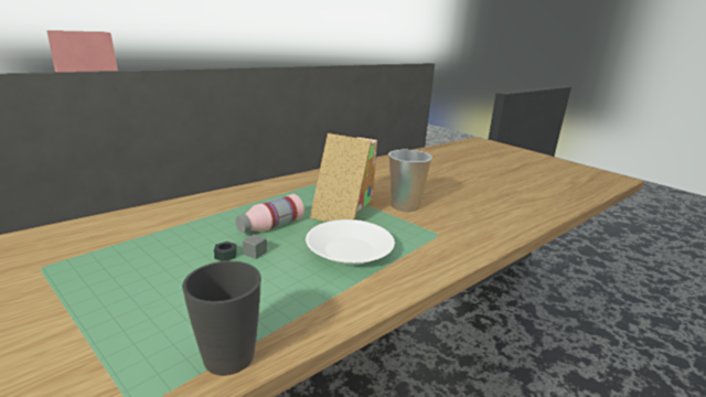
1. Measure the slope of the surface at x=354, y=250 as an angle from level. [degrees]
0
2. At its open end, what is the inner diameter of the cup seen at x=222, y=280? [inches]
3
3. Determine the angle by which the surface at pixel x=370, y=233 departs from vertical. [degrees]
56
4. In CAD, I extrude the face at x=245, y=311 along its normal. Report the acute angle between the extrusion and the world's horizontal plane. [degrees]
5
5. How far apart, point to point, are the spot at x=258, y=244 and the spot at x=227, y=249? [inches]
2
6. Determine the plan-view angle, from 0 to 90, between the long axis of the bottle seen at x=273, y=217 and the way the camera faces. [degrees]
43
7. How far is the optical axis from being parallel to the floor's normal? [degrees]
67
